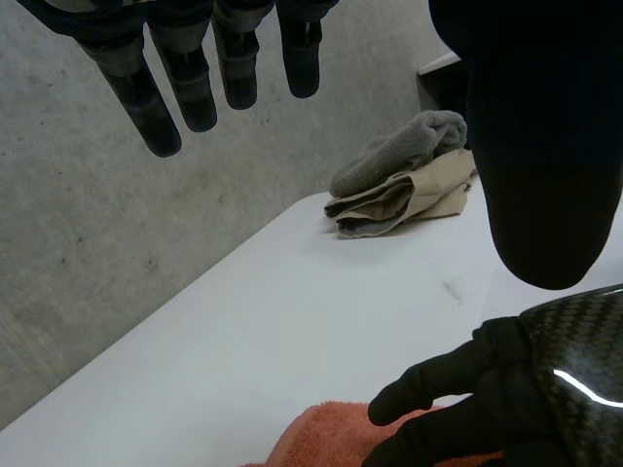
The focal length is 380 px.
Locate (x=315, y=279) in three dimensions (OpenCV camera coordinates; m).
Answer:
(0.005, 0.059, 0.524)

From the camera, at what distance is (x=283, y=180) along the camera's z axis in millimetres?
953

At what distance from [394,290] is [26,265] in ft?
1.664

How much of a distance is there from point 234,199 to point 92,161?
0.942ft

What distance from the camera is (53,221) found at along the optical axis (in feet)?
1.849

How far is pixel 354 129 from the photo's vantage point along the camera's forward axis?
122.1cm

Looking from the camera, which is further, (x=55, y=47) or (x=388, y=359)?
(x=55, y=47)

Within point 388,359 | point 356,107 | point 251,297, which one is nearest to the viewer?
point 388,359

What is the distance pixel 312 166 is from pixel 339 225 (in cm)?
47.1

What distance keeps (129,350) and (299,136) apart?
66.9 centimetres

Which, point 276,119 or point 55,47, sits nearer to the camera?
point 55,47

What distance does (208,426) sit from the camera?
0.341m

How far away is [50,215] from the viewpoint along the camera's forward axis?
561 millimetres

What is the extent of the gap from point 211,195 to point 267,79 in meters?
0.349

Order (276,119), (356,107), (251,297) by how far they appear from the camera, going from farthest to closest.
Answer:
1. (356,107)
2. (276,119)
3. (251,297)

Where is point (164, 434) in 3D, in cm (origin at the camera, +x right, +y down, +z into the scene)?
(-14.0, 18.6, 35.6)

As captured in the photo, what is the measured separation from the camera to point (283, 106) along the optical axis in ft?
3.192

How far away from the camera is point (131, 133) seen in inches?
26.19

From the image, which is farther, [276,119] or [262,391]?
[276,119]

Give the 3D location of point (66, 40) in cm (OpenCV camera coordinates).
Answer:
(-38.7, -31.0, 59.6)

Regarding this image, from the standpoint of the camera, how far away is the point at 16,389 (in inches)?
20.28

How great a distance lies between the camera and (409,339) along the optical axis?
0.344 meters

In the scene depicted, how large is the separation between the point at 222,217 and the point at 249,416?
1.723 feet
